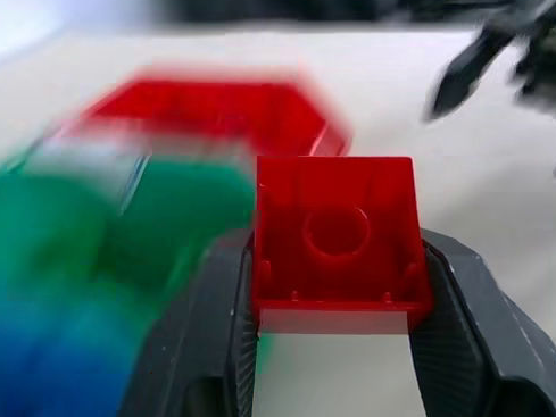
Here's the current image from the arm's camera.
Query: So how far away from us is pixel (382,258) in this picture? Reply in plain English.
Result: About 0.089 metres from the camera.
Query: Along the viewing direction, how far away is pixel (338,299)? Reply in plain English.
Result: It's about 0.086 metres away.
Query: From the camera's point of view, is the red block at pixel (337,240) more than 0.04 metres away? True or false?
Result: True.
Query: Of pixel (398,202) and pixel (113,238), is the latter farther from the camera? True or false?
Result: True.
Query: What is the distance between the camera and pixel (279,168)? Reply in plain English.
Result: I'd estimate 0.093 metres.
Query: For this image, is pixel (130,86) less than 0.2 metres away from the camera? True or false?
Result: False.
